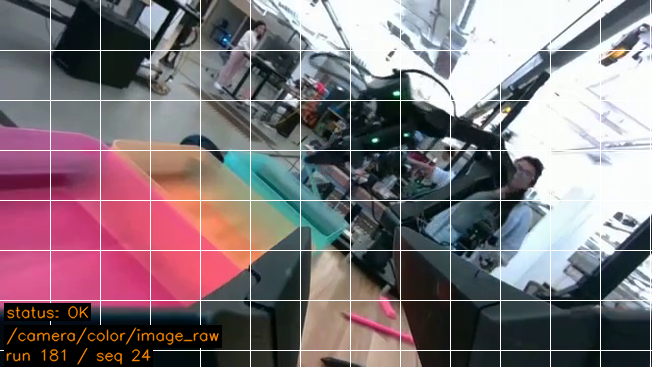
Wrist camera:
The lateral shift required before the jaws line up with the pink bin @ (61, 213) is 28 centimetres to the left.
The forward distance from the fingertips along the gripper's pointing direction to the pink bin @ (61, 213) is 20 centimetres.
